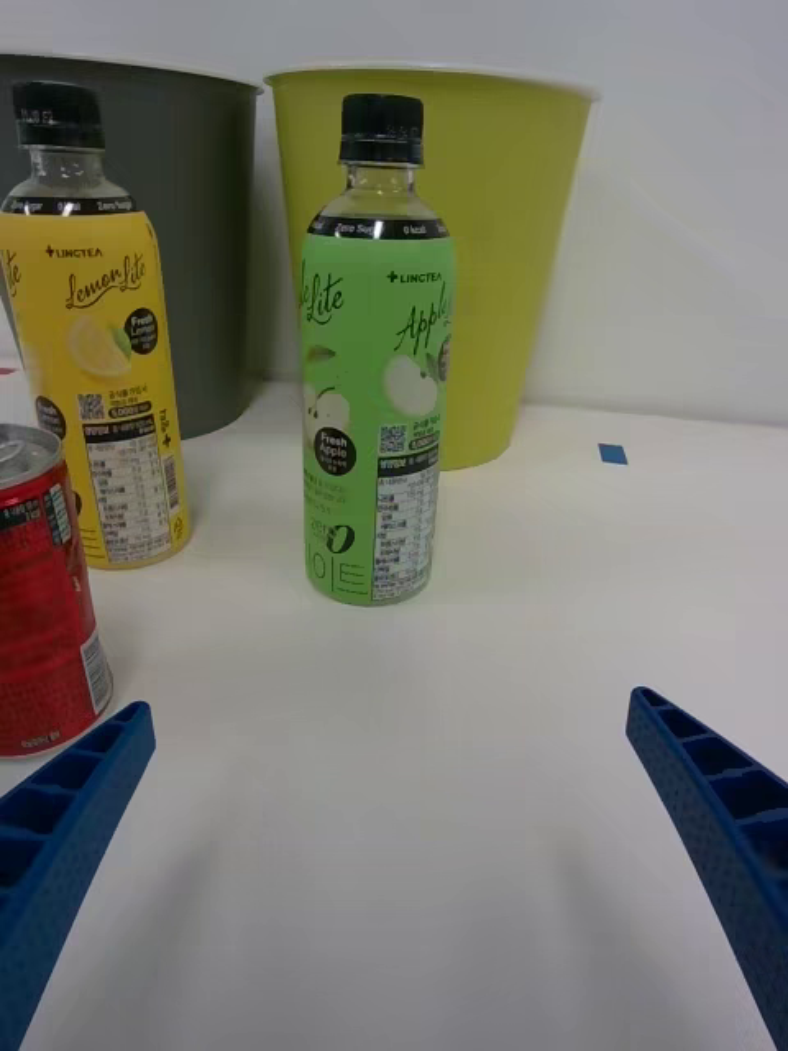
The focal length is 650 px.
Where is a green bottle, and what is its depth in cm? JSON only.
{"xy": [376, 298], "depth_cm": 23.5}
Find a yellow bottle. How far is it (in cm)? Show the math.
Pixel: (86, 293)
Edges: (49, 82), (135, 565)
Size in pixels = √((135 - 49)² + (565 - 82)²) = 491 px
True size ≈ 20.4 cm
Depth = focal length · true size / size in pixels = 650 · 20.4 / 491 = 27.0 cm
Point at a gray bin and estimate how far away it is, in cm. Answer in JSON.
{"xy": [189, 155], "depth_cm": 38.4}
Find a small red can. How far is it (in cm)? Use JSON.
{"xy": [53, 665], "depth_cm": 21.2}
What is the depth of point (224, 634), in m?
0.287
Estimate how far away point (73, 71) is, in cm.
33.6
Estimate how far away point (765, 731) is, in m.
0.252
